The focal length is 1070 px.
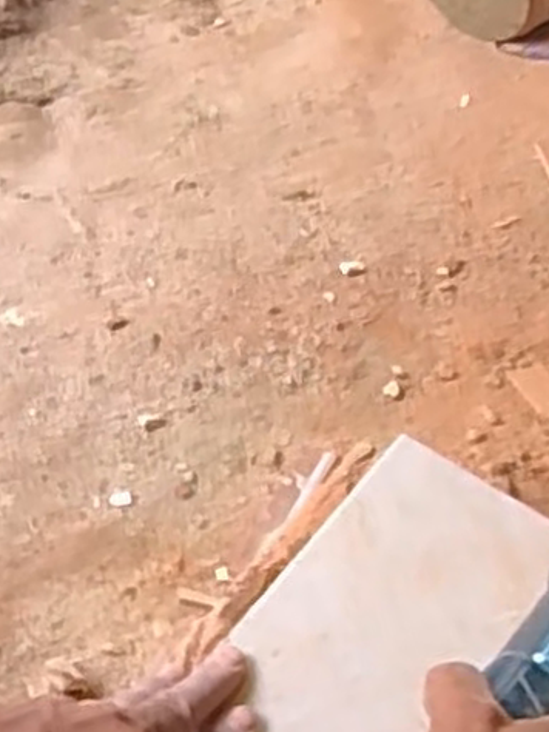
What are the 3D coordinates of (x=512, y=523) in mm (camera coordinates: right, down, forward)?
(130, 86, 605)

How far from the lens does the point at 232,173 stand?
0.990 metres

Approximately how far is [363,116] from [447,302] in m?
0.277

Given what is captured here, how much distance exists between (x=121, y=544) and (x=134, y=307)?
0.230 meters

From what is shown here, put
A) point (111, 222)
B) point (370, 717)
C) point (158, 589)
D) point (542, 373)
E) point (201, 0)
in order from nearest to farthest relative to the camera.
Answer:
point (370, 717), point (158, 589), point (542, 373), point (111, 222), point (201, 0)

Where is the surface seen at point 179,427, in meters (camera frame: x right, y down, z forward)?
(-0.067, 0.043, 0.757)

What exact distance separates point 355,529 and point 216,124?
1.870ft

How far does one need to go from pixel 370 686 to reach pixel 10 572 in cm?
25.3

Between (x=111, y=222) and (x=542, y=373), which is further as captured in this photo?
(x=111, y=222)

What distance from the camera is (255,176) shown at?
0.988 m

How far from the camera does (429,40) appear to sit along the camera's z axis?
3.858ft

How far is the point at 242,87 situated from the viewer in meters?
1.102

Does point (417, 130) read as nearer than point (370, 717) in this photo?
No

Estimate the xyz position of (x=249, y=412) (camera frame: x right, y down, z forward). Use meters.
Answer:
(-0.019, 0.033, 0.775)

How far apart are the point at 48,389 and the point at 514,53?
0.664 metres

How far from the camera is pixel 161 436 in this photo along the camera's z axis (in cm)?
75.1

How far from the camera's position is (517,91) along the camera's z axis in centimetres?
107.2

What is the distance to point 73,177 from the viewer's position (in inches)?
38.34

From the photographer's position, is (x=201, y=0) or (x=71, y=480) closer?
(x=71, y=480)

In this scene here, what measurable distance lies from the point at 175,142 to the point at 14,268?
23.8 cm

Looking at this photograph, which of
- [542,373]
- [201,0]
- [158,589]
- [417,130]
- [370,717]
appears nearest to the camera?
[370,717]

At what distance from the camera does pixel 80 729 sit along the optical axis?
42.7 cm

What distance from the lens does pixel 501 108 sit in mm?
1055
